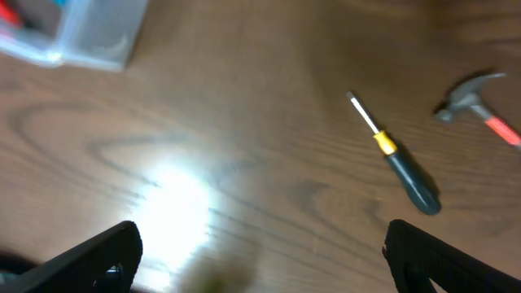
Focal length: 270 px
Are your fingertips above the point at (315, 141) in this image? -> No.
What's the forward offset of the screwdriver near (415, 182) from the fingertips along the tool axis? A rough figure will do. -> Only counting the approach direction, the screwdriver near (415, 182) is forward of the fingertip plane by 15 cm.
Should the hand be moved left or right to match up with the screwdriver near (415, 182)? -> The side of the gripper that the screwdriver near (415, 182) is on is the right.
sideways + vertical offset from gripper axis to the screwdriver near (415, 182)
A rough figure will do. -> The alignment correction needed for the screwdriver near (415, 182) in gripper coordinates is 15 cm to the right and 7 cm down.
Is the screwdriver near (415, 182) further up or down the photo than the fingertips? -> In the photo, the screwdriver near (415, 182) appears further up.
